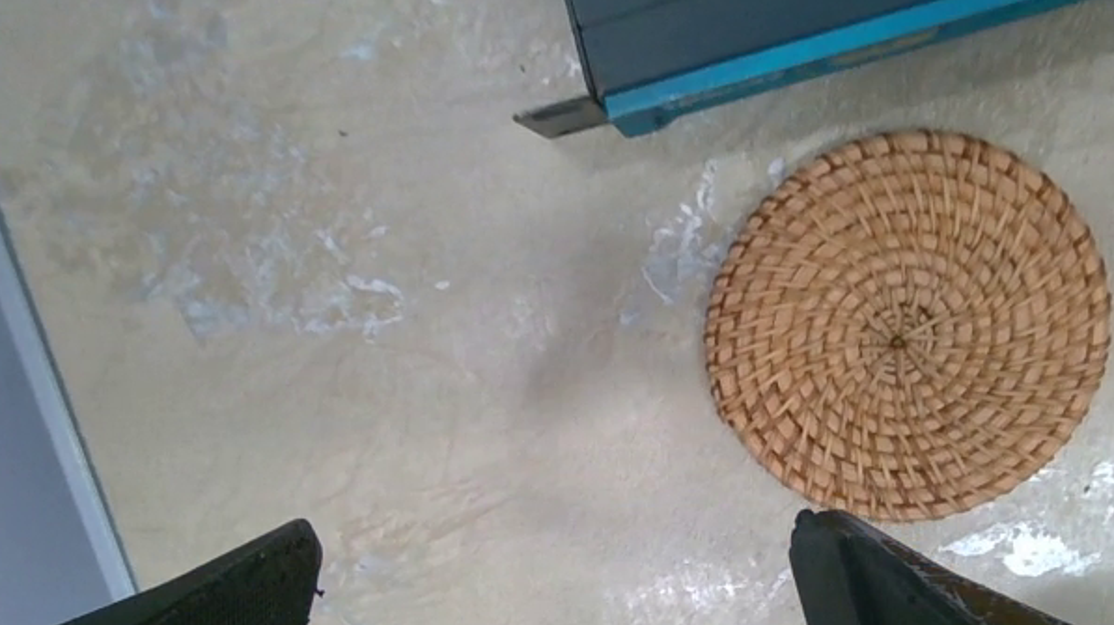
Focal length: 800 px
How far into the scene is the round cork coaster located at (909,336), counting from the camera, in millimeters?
Close to 219 mm.
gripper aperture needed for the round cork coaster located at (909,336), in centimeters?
About 10.6 cm across.
